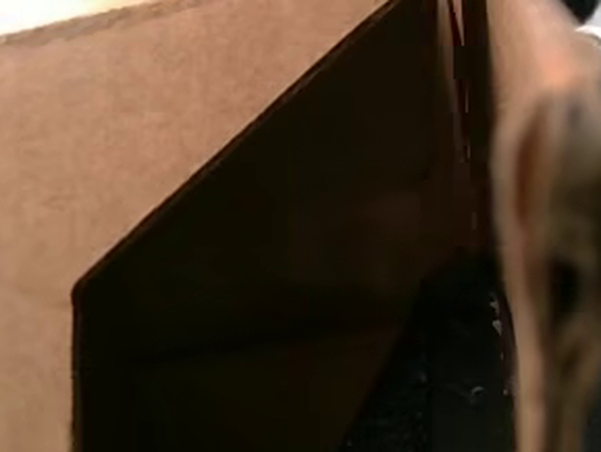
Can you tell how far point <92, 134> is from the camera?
0.063 m
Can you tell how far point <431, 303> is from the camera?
0.074 m
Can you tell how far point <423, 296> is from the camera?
0.075 m
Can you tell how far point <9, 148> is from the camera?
0.064 m
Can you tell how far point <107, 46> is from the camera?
0.064 m
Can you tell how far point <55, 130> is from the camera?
0.064 m
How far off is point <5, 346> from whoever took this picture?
0.064 m
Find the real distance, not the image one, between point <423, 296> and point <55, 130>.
0.034 m
